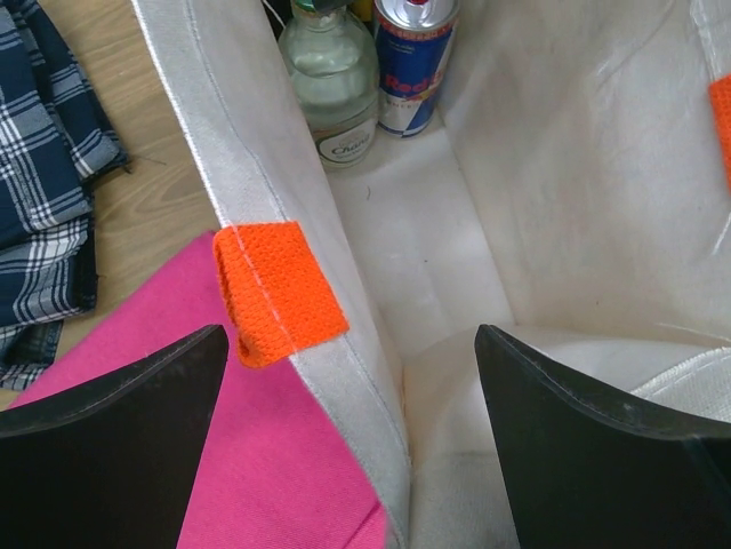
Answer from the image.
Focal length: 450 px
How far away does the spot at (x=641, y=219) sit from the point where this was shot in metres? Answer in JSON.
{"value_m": 0.184}
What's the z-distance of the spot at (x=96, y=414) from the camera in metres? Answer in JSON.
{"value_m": 0.079}
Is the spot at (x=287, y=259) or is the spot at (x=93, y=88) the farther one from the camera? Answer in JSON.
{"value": "spot at (x=93, y=88)"}
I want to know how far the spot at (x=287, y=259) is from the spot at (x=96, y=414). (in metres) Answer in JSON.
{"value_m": 0.060}
